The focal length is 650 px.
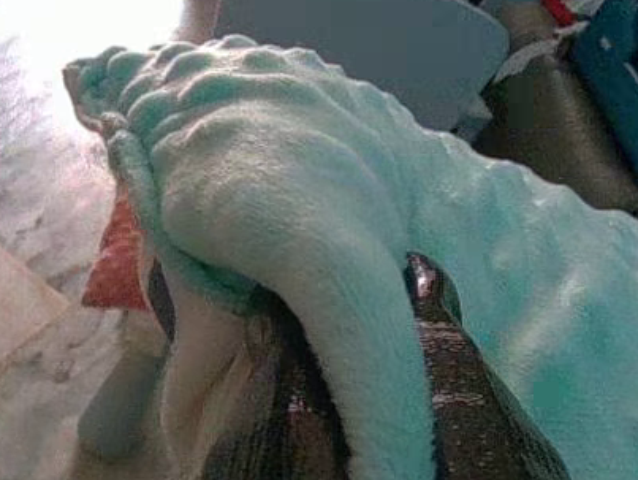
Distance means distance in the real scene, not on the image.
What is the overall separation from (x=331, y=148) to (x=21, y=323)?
102.7 centimetres

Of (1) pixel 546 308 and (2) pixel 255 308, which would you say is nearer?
(2) pixel 255 308

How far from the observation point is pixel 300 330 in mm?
69

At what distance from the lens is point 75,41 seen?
156.8 cm

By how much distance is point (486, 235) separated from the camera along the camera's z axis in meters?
0.133

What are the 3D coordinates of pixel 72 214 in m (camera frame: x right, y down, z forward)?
(-0.458, -0.047, 1.190)

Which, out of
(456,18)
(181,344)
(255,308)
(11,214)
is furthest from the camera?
(11,214)

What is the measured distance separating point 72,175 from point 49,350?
0.413 metres

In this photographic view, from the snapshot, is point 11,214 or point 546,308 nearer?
point 546,308

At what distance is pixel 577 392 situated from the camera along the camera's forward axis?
0.355ft

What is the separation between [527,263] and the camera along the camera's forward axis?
13.3 centimetres

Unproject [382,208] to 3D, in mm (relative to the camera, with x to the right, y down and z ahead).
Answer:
(9, -4, 89)

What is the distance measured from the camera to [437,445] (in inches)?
2.38

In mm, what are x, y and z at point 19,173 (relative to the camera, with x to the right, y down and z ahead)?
(-564, -125, 1209)

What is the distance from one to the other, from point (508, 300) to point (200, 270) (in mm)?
61

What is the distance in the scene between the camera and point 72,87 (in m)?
0.162

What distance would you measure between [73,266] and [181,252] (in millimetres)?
1091

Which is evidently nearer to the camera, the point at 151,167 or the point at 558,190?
the point at 151,167

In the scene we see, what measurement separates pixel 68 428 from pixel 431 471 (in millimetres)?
965

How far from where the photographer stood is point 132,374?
795mm

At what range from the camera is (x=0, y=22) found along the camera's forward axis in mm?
1504

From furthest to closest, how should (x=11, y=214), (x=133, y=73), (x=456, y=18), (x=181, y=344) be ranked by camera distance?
(x=11, y=214) > (x=456, y=18) > (x=133, y=73) > (x=181, y=344)

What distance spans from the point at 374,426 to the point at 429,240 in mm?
68
